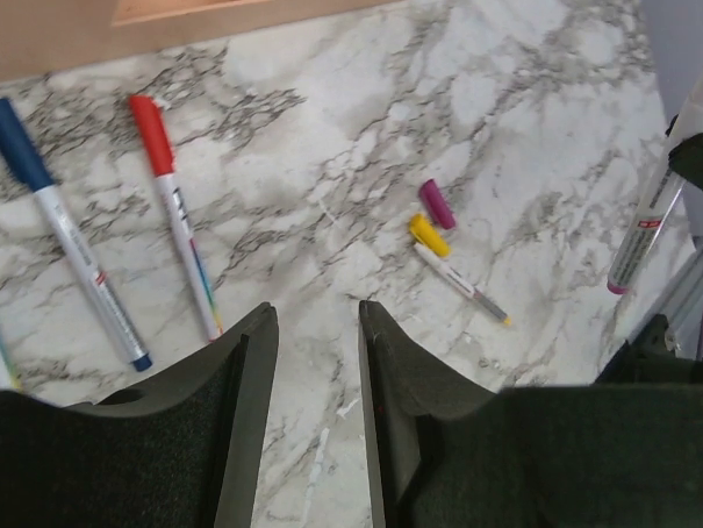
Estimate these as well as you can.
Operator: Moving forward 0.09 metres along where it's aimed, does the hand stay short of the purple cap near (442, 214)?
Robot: Yes
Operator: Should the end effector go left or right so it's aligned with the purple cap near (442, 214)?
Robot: The side of the gripper that the purple cap near (442, 214) is on is the right.
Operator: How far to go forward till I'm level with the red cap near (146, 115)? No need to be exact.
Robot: In the gripper's forward direction, the gap from the tips to the red cap near (146, 115) measures 12 centimetres.
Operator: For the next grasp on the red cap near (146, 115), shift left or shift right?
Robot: In the photo, the red cap near (146, 115) is found to the left of the gripper.
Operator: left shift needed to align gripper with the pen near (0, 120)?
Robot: Yes
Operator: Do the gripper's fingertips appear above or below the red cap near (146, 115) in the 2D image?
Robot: The gripper's fingertips appear below the red cap near (146, 115) in the 2D image.
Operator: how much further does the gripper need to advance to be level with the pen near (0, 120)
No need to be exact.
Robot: Measured along the approach axis, the fingertips are short of the pen near (0, 120) by 9 centimetres.
